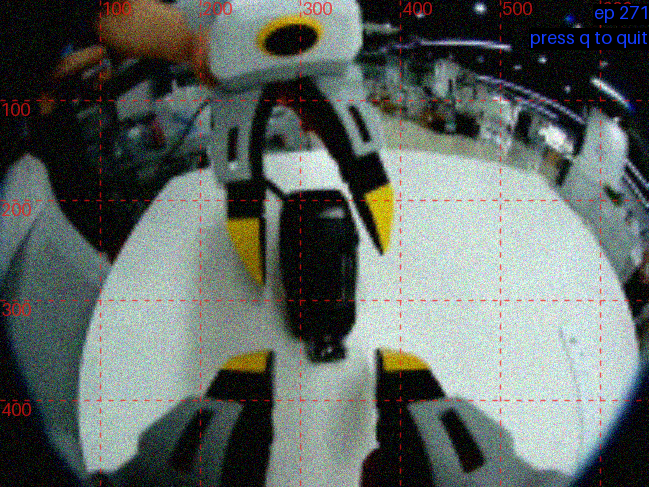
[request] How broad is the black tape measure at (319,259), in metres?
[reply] around 0.043 m
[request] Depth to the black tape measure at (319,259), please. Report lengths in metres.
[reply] around 0.113 m
